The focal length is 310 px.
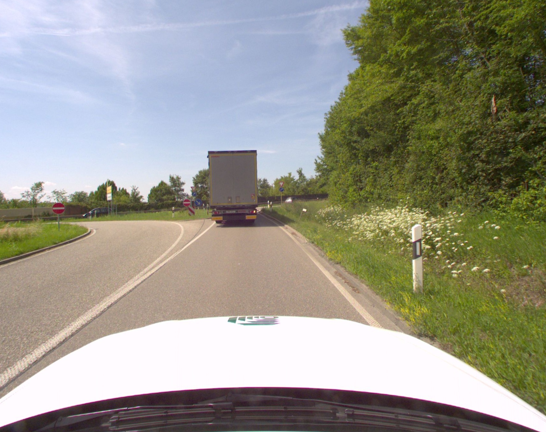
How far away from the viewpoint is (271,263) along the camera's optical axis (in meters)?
7.51

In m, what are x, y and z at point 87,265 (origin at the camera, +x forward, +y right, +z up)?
(7.40, -4.58, -1.20)

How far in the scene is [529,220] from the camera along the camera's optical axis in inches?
270

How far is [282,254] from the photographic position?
28.1ft

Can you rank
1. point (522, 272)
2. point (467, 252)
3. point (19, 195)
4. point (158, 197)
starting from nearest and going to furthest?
point (522, 272) → point (467, 252) → point (19, 195) → point (158, 197)

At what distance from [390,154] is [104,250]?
525 inches

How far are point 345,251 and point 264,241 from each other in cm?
400

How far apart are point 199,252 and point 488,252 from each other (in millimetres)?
6768

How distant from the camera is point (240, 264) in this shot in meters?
7.38

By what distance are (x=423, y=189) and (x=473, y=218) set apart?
144 inches

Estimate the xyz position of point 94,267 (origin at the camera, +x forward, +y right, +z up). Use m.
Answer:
(7.13, -4.25, -1.20)

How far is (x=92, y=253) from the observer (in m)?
9.12

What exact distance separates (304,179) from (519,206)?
70327mm

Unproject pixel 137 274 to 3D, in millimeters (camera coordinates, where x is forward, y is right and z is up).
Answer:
(6375, -2857, -1194)

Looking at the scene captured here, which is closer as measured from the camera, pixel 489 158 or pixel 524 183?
pixel 524 183

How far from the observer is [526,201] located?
7.07 meters

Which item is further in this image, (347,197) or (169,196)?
(169,196)

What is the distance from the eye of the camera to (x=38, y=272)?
6769 millimetres

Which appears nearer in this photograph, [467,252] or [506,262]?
[506,262]

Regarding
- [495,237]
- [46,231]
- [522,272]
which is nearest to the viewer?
[522,272]

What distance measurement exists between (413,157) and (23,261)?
43.8 ft

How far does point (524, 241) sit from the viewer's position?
6002mm

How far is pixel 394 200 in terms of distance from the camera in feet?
45.8
